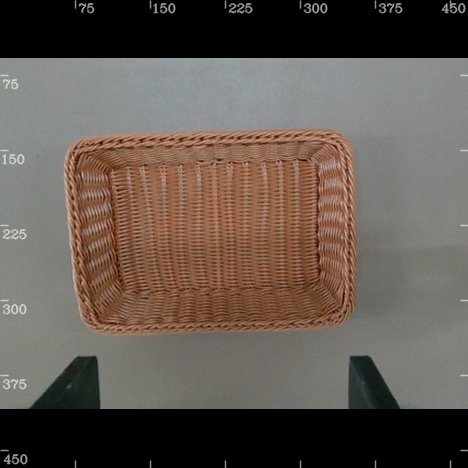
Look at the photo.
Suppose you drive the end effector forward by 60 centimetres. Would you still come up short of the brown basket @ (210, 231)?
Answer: No.
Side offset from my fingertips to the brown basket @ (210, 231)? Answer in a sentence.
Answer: Measured left/right from the fingertips, the brown basket @ (210, 231) sits 4 centimetres to the left.
